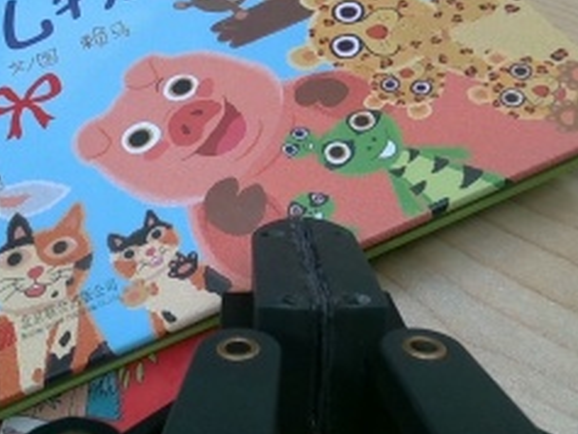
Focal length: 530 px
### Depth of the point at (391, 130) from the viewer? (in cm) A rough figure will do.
12 cm

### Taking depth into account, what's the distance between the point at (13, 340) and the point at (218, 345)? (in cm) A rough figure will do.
5 cm

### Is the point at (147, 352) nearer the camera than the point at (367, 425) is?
No

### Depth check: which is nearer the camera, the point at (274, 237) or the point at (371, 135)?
The point at (274, 237)

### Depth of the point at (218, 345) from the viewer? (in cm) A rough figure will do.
7 cm

